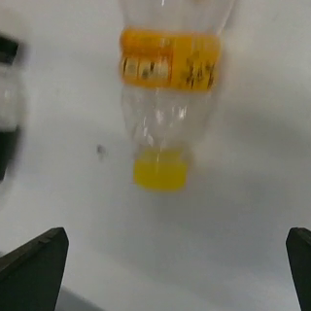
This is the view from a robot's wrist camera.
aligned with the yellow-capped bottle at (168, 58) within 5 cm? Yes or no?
Yes.
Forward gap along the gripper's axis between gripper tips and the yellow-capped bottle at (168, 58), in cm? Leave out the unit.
8.5
